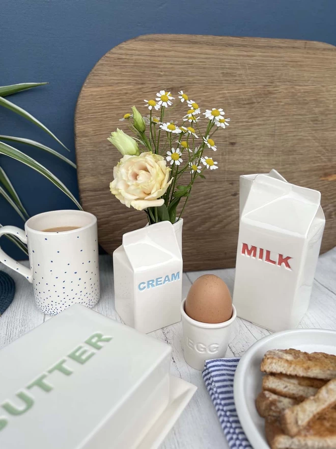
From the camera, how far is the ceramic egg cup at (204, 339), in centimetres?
48.2 centimetres
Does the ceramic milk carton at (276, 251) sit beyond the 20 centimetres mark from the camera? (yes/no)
Yes
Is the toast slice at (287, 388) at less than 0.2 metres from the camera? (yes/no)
No
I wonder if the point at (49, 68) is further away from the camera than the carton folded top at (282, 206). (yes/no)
Yes
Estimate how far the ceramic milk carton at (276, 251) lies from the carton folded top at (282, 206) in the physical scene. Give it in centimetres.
4.5 centimetres
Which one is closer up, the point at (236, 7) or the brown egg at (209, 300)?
The brown egg at (209, 300)
